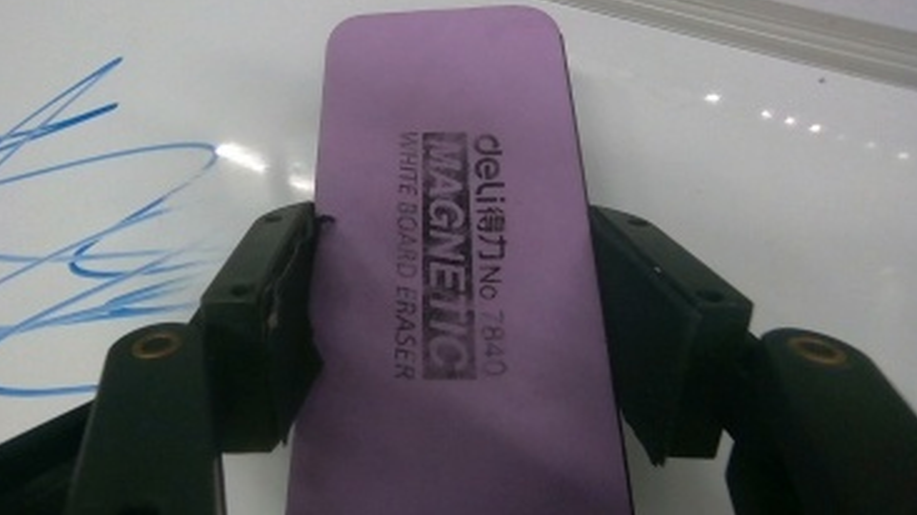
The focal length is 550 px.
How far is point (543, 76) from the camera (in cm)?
9.6
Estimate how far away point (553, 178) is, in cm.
8.9
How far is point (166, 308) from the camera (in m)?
0.124
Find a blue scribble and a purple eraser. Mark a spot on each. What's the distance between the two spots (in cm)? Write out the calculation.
Blue scribble: at (131, 283), depth ~ 12.8 cm
Purple eraser: at (458, 423), depth ~ 7.6 cm
Offset across the image ~ 7.3 cm
Depth offset = 12.8 - 7.6 = 5.2 cm
Distance = sqrt(offset across the image**2 + depth offset**2) = sqrt(7.3**2 + 5.2**2) = 9.0 cm
